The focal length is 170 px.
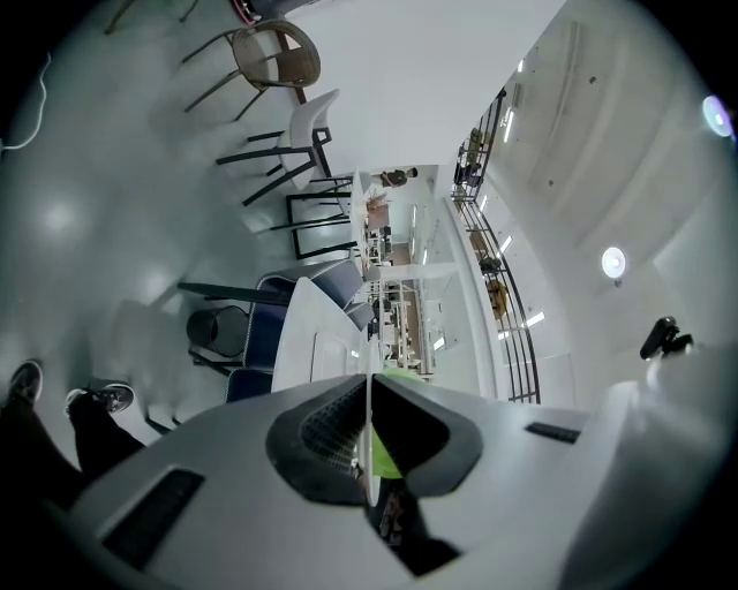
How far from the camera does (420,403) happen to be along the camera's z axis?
0.224 ft

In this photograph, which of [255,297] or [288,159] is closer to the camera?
[255,297]

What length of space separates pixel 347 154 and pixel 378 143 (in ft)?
1.517

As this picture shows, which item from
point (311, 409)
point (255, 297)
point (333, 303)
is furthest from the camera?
point (333, 303)

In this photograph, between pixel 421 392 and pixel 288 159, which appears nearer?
pixel 421 392

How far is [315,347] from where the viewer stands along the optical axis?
18.68 inches

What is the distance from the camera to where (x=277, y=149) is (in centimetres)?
72.0

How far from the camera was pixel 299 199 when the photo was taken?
166.7cm

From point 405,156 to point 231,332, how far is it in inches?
117.58

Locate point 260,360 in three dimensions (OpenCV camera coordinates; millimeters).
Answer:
(-444, 279, 617)

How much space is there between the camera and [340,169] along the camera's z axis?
2.285 metres

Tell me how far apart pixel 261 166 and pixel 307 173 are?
560 mm

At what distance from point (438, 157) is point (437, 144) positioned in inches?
10.22

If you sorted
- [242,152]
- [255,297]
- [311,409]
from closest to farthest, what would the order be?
[311,409] → [255,297] → [242,152]

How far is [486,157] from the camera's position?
3085 mm

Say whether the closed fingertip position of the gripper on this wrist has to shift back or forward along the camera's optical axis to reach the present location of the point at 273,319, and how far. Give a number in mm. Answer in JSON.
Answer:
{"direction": "forward", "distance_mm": 606}

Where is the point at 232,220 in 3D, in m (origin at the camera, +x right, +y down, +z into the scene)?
(-0.890, -0.466, 0.919)

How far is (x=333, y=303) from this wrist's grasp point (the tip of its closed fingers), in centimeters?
59.6

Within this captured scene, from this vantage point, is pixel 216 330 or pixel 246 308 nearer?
pixel 216 330

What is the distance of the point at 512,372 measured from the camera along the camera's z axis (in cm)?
260.7

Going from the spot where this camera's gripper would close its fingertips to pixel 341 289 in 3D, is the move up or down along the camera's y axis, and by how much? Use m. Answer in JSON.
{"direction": "up", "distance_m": 0.063}

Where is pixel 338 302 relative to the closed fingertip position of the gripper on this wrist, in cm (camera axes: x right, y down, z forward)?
(-14.5, -0.6, 65.9)

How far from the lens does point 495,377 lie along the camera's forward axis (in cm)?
233.8

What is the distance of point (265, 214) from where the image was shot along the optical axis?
1.232m

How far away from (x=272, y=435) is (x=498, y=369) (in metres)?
3.420

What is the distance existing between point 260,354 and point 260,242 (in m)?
0.931

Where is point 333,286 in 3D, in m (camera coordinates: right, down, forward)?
(-0.140, -0.022, 0.685)
